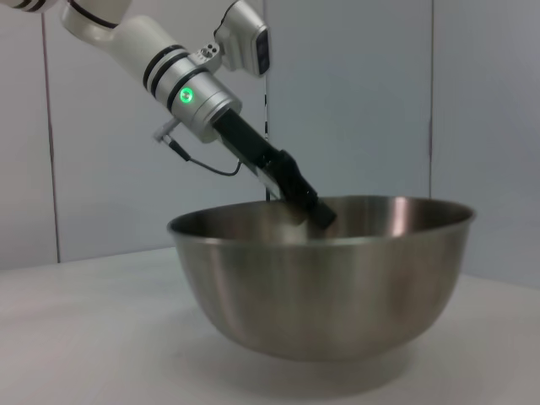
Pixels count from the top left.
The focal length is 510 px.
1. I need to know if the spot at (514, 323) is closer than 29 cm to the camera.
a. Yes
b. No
b
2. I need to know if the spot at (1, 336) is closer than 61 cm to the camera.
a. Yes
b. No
a
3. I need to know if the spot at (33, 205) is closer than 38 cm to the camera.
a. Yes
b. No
b
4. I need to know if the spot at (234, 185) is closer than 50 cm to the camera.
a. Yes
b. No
b
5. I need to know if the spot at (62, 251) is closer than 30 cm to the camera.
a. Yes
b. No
b
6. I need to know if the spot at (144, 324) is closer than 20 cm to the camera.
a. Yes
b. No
b
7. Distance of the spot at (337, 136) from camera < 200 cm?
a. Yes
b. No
a
